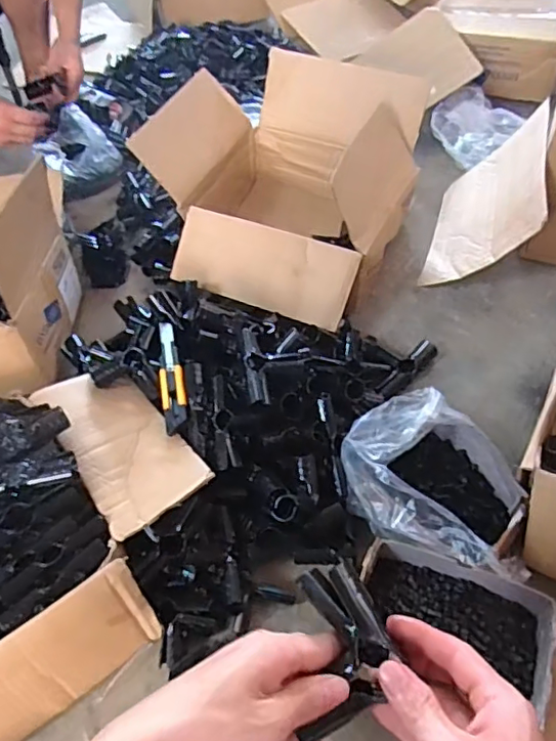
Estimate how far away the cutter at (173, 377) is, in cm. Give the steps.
Edges: (161, 322), (177, 431)
Real size across the line of sight ≈ 15.5 cm
Apparent size = √((177 - 161)² + (431 - 322)²) = 110 px
Focal length ≈ 600 px
Distance = focal length · real size / apparent size = 600 · 15.5 / 110 = 84.5 cm
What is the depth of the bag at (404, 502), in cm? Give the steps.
Edges: (355, 421), (527, 578)
Real size across the line of sight ≈ 29.7 cm
Apparent size = √((527 - 355)² + (578 - 421)²) = 233 px
Distance = focal length · real size / apparent size = 600 · 29.7 / 233 = 76.5 cm
